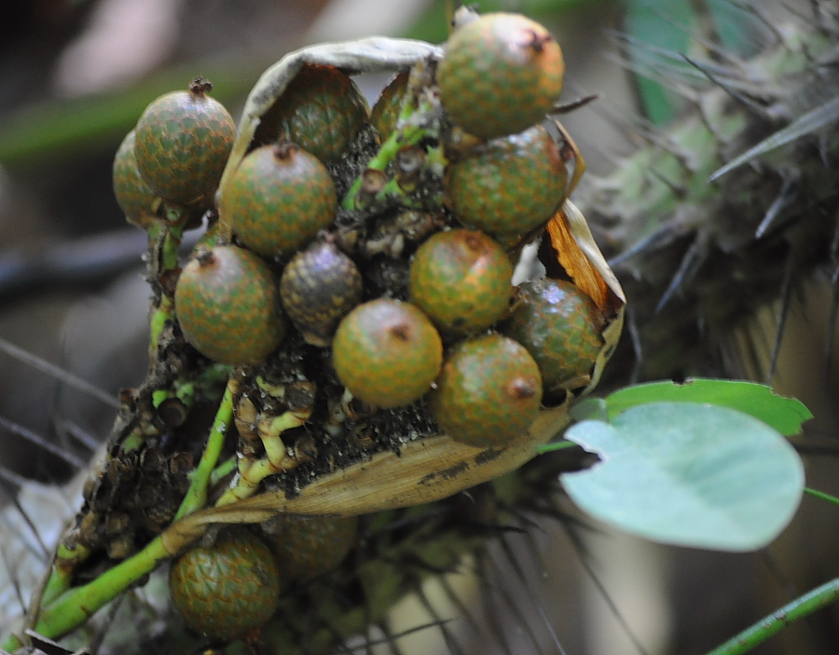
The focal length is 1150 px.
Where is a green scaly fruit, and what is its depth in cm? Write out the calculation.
Pixel: (500, 75)
Edges: (450, 116), (549, 33)
Apparent span = √((549 - 450)² + (116 - 33)²) = 129 px
Actual span ≈ 1.9 cm
Distance from the camera = focal length · actual span / apparent span = 1150 · 1.9 / 129 = 16.9 cm
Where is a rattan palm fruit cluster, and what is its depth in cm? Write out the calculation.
Pixel: (355, 281)
Edges: (173, 593), (514, 16)
Apparent span = √((514 - 173)² + (593 - 16)²) = 670 px
Actual span ≈ 10.9 cm
Distance from the camera = focal length · actual span / apparent span = 1150 · 10.9 / 670 = 18.7 cm
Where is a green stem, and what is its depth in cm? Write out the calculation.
Pixel: (96, 593)
Edges: (5, 648), (163, 548)
Apparent span = √((163 - 5)² + (648 - 548)²) = 187 px
Actual span ≈ 3.6 cm
Distance from the camera = focal length · actual span / apparent span = 1150 · 3.6 / 187 = 22.1 cm
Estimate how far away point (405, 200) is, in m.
0.185
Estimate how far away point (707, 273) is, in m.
0.295
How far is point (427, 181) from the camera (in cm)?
18.4
